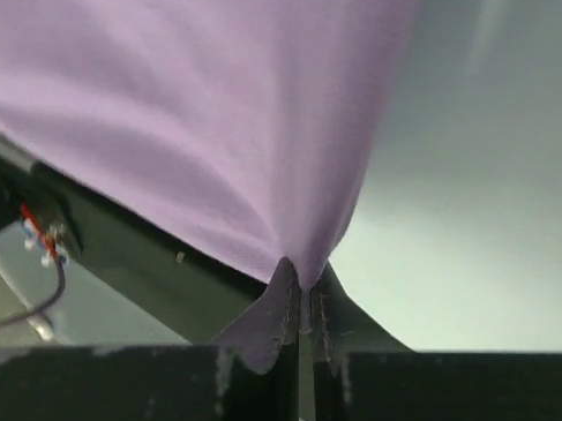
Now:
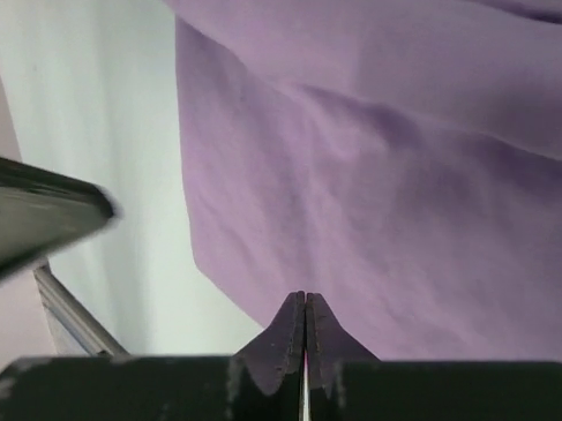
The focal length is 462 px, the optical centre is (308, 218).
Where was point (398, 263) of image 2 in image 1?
out of view
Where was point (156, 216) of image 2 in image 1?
out of view
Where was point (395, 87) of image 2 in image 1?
out of view
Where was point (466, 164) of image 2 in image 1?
out of view
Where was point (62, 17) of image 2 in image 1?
out of view
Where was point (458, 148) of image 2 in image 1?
out of view
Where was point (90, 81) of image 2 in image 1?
out of view
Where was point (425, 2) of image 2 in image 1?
out of view
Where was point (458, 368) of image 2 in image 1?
on the gripper
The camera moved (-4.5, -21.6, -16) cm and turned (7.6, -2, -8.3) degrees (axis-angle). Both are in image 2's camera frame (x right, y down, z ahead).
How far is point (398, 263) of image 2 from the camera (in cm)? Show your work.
Same point in image 1: out of view, so can't triangulate
Depth by eye ≈ 21.6 cm
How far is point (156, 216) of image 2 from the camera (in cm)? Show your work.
Same point in image 1: out of view, so can't triangulate
Depth by eye ≈ 37.2 cm
